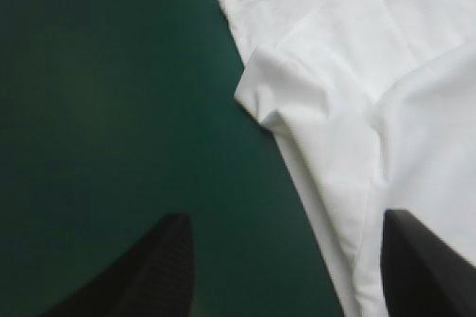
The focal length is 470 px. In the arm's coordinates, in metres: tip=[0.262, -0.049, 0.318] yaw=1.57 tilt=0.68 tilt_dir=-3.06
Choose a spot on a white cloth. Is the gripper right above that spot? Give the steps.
White cloth: pixel (415, 53)
Where the gripper would land: (313, 263)
Offset right in the image: about 0.093 m
Offset up in the image: about 0.165 m
Image right, in the arm's axes = (cos(yaw), sin(yaw)) = (cos(1.57), sin(1.57)) = (0.001, 1.000)
Image up, in the arm's axes = (-sin(yaw), cos(yaw)) = (-1.000, 0.001)
Move = offset right * image right + offset up * image up = 0.093 * (0.001, 1.000) + 0.165 * (-1.000, 0.001) = (-0.165, 0.093) m
New position = tip + move = (0.262, -0.049) + (-0.165, 0.093) = (0.097, 0.044) m
Length of the move = sqrt((-0.165)^2 + 0.093^2) = 0.189 m
Lined up (within 0.02 m)? 0.189 >= 0.02, so no
